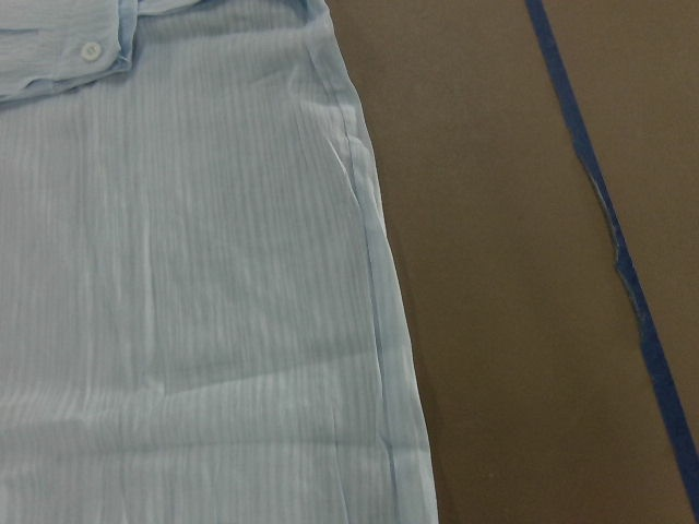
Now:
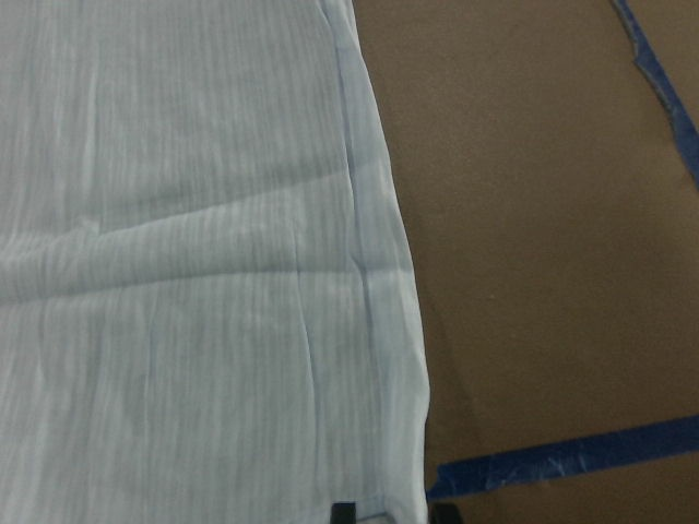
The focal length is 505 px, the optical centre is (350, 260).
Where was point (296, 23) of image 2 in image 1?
[329, 195]
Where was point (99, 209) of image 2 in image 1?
[163, 370]
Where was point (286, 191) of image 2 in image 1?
[324, 367]
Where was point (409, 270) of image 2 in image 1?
[426, 451]
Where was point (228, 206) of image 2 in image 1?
[275, 377]
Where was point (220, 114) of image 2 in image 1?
[264, 284]
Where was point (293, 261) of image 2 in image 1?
[332, 435]
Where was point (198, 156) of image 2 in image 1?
[247, 325]
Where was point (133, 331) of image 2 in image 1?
[201, 489]
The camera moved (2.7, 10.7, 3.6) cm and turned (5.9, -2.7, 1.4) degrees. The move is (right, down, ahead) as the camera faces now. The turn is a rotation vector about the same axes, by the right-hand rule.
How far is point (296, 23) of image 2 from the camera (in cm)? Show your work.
In image 1: (329, 195)
Lens distortion: small
Without the rotation = (329, 195) rotated by (-5.9, 2.7, -1.4) degrees = (352, 248)
Shift in y = 248 - 23 = 225 px
Pixels from centre = 248 - 260 = -12 px
Depth = (focal length · move down - pixels from centre · move ahead) / shift = (505 · 10.7 - (-12) · 3.6) / 225 = (5403.5 - (-43.2)) / 225 = 5446.7 / 225 = 24.2 cm
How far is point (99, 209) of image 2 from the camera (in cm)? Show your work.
In image 1: (163, 370)
Lens distortion: small
Without the rotation = (163, 370) rotated by (-5.9, 2.7, -1.4) degrees = (188, 428)
Shift in y = 428 - 209 = 219 px
Pixels from centre = 428 - 260 = 168 px
Depth = (focal length · move down - pixels from centre · move ahead) / shift = (505 · 10.7 - 168 · 3.6) / 219 = (5403.5 - 604.8) / 219 = 4798.7 / 219 = 21.9 cm
